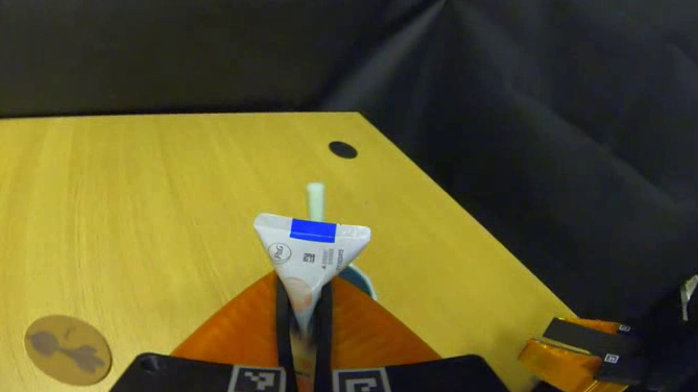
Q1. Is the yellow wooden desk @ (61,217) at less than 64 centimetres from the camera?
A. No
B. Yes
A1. B

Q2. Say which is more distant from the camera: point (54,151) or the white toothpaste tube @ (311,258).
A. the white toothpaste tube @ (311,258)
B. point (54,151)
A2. B

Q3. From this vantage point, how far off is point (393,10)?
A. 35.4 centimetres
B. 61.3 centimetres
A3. B

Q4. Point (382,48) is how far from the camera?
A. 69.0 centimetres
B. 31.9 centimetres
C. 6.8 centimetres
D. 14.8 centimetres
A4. A

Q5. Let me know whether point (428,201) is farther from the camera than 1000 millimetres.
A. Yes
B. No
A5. B

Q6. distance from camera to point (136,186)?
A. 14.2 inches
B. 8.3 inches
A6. A

